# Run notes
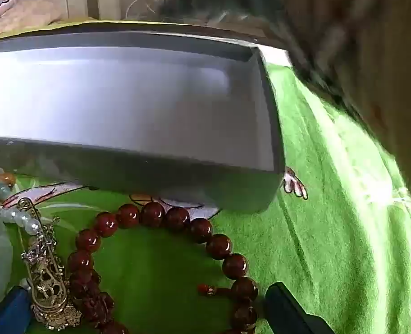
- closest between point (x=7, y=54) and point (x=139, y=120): point (x=139, y=120)
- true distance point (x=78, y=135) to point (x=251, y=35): 31.2 cm
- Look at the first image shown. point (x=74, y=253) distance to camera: 10.5 cm
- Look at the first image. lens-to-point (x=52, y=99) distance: 19.9 cm
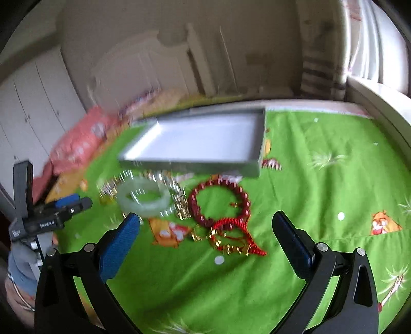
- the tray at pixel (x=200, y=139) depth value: 32.4 cm
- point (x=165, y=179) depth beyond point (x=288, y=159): 3.5 cm
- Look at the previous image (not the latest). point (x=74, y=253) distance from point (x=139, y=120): 10.9 cm
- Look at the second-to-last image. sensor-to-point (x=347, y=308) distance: 11.3 cm
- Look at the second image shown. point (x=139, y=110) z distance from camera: 96.0 cm
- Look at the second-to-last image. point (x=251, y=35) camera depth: 37.9 cm
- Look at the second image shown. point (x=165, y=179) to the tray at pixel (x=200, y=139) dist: 12.0 cm
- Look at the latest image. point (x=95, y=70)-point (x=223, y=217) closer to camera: point (x=223, y=217)
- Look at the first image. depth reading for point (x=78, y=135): 17.1 cm
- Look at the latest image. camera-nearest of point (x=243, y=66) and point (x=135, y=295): point (x=135, y=295)
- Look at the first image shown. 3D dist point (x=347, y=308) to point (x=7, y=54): 38.7 cm
